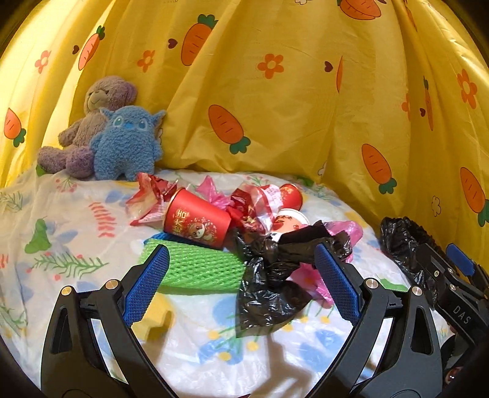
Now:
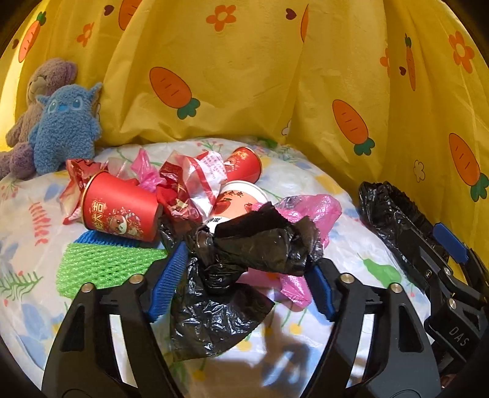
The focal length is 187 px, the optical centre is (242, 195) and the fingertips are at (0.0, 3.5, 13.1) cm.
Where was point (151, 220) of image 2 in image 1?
[225, 230]
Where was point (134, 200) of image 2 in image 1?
[210, 214]
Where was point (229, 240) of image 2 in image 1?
[290, 245]
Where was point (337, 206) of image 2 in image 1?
[360, 229]
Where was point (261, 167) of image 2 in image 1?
[302, 201]
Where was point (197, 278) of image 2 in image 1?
[262, 272]
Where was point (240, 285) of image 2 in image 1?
[289, 282]
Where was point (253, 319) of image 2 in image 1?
[297, 306]
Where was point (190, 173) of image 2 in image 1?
[258, 198]
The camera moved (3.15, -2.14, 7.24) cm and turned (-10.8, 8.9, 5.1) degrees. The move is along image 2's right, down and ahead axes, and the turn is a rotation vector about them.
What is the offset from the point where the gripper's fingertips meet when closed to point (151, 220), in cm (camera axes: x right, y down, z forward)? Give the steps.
In image 1: (225, 230)
Lens distortion: too large to triangulate
Estimated depth: about 16.5 cm
Right of the camera: about -8.8 cm
Down from the camera: about 2.5 cm
Offset = (right, down, depth) - fingertips = (-8.8, 2.5, 16.5) - (0.0, 3.5, 13.1) = (-8.8, -1.0, 3.4) cm
Would the fingertips close on that exact spot? no
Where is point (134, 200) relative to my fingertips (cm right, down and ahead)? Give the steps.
In image 1: (210, 214)
Lens distortion: too large to triangulate
Estimated depth: about 16.5 cm
Right of the camera: about -10.8 cm
Down from the camera: about 0.6 cm
Offset = (right, down, depth) - fingertips = (-10.8, 0.6, 16.5) - (0.0, 3.5, 13.1) = (-10.8, -2.9, 3.4) cm
Would the fingertips close on that exact spot? no
